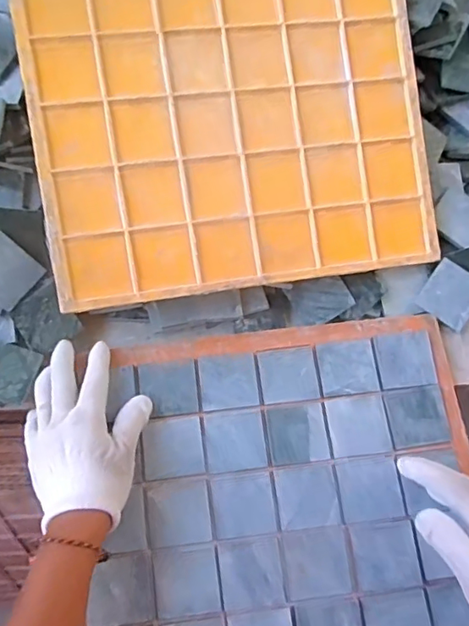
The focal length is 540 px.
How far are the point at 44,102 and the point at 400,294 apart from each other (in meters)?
0.340

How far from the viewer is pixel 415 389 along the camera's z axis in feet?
1.472

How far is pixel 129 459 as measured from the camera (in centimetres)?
41.1

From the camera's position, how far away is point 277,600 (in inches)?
15.55

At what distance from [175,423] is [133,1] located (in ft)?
1.143

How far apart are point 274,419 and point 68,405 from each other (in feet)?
0.565

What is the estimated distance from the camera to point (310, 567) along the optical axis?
1.325 ft

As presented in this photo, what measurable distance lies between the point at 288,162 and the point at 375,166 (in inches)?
3.09

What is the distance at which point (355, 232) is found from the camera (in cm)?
47.2

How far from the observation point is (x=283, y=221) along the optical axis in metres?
0.465

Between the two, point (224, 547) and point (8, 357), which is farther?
point (8, 357)

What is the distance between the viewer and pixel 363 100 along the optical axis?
1.574 feet

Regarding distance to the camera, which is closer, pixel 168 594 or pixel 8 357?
pixel 168 594

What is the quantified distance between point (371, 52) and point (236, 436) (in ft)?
1.148

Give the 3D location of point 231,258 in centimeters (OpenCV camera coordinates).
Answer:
(-0.2, -4.5, 45.9)

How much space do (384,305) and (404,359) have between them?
0.057 m

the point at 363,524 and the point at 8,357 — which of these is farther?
the point at 8,357

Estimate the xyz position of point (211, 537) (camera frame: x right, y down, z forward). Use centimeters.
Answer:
(-1.9, 18.0, 41.5)

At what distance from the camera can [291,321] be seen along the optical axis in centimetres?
49.2

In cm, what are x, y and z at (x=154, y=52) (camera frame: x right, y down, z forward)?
(-6.5, -21.2, 46.3)

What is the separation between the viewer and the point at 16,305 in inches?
18.77
